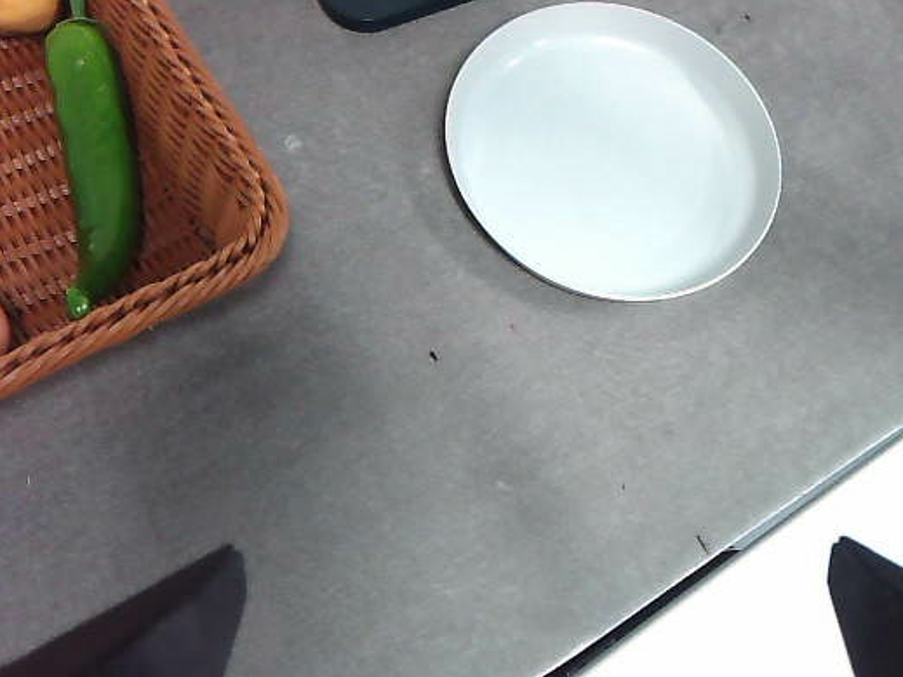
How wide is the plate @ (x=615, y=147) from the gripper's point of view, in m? About 0.188 meters.
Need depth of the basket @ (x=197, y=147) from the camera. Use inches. About 13.8 inches.
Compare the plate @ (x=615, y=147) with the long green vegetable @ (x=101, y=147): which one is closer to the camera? The long green vegetable.
